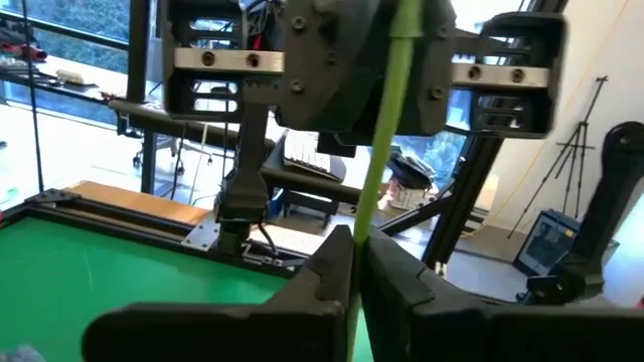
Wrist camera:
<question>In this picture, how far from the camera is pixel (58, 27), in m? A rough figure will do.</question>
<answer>3.13 metres</answer>
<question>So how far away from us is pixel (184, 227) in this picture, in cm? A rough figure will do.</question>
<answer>66 centimetres</answer>
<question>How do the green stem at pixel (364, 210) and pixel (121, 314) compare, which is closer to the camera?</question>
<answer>pixel (121, 314)</answer>
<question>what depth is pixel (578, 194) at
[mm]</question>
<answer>3131 millimetres</answer>
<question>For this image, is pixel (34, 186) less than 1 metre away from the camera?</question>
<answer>no</answer>
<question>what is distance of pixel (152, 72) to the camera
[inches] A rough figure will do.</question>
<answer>38 inches</answer>
